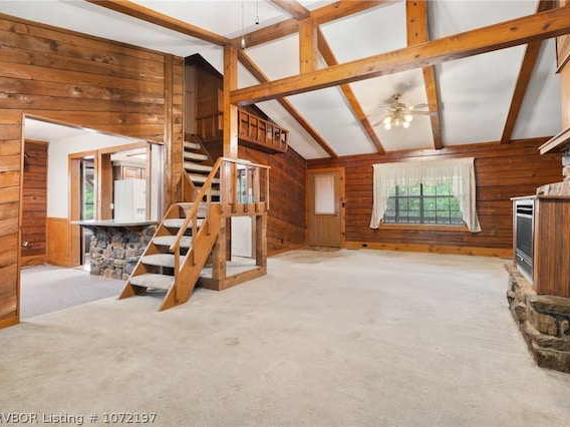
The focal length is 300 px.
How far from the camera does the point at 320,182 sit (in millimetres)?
8055

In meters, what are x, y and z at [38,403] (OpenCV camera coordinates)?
(-1.31, 1.02, 1.67)

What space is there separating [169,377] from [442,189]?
6.70 meters

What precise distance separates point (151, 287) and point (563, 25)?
466 cm

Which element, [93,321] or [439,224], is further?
[439,224]

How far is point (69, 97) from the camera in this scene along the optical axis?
3.37 metres

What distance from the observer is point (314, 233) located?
316 inches

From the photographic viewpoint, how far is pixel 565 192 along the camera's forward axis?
7.06 feet

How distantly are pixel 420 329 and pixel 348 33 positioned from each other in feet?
12.3

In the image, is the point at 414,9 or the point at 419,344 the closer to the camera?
the point at 419,344

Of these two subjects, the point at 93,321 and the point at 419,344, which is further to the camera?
the point at 93,321

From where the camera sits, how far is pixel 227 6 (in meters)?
3.58

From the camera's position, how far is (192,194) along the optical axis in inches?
182

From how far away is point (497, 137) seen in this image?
5.86 meters

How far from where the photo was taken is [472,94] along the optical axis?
15.5 feet

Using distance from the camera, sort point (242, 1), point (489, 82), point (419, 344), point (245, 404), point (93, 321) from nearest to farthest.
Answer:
point (245, 404) → point (419, 344) → point (93, 321) → point (242, 1) → point (489, 82)

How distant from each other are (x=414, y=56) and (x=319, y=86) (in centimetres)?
112

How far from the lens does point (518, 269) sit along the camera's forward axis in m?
2.78

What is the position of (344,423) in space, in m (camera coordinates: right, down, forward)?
(0.29, 1.02, 1.44)

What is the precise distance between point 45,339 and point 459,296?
4.01m

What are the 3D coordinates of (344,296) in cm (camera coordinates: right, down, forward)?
(70, 96, 346)

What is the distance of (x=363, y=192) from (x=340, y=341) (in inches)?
222

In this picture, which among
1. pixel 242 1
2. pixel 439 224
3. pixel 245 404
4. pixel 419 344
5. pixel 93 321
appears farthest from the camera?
pixel 439 224
